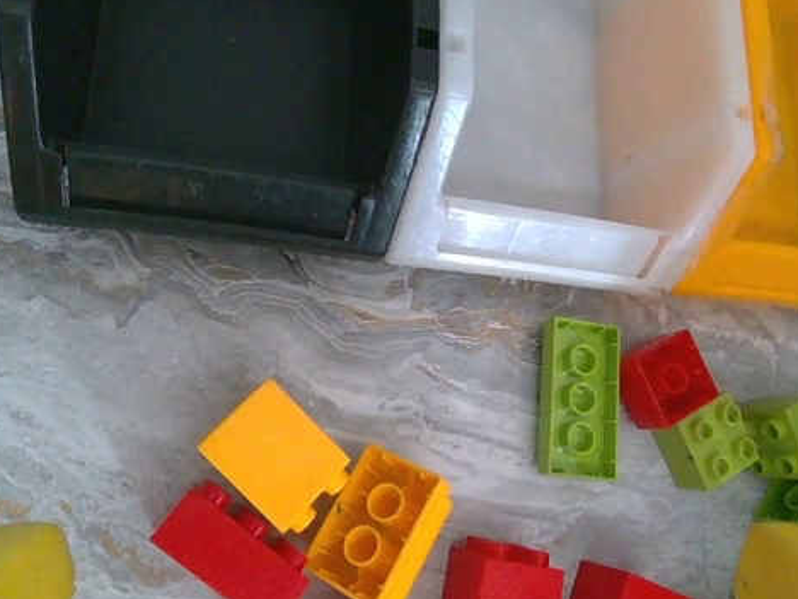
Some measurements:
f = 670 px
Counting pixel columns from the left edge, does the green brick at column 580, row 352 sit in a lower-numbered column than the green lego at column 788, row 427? Yes.
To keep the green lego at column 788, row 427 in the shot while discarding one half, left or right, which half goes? Left.
